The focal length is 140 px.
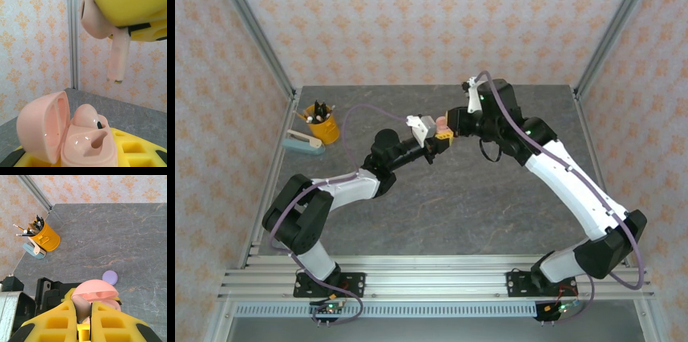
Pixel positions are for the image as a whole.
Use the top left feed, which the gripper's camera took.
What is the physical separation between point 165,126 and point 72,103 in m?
0.383

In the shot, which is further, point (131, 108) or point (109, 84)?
point (109, 84)

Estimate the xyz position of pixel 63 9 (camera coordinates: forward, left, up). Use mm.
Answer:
(644, 95, 348)

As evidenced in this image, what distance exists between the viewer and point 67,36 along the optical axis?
0.709 meters

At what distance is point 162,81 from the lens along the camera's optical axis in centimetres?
57.8

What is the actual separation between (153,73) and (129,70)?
10.2cm

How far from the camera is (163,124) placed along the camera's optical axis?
0.482 metres

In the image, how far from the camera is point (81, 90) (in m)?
0.830

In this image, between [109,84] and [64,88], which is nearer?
[109,84]

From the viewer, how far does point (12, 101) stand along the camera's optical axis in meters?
0.517

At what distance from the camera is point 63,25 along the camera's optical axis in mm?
669

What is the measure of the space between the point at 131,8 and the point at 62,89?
2.413 ft

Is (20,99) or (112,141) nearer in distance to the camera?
(112,141)

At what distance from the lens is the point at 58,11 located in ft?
2.051

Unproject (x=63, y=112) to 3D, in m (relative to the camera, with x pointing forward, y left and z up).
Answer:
(0.079, 0.011, -0.017)

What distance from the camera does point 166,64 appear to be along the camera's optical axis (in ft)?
1.796

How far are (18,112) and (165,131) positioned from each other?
54.5 cm
